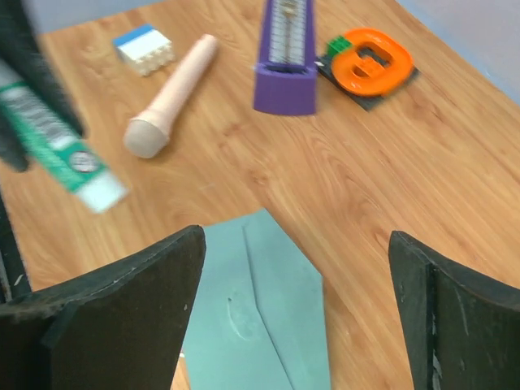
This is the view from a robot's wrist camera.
Are my finger tips less than 6 cm off from the glue stick at <45, 134>? Return a boolean.

false

What left-right shift would put the TCP in line with the envelope at <253, 317> (centimeters)?

left by 5.4 cm

quick check: the purple stand at <285, 57> left or right of the tool tip

left

Still short of the envelope at <253, 317> after the jaws advance 2.3 cm straight ahead? Return a boolean.

true

How far ahead along the tool axis is the purple stand at <285, 57> from the TCP (centimeters)?

approx. 34.4 cm

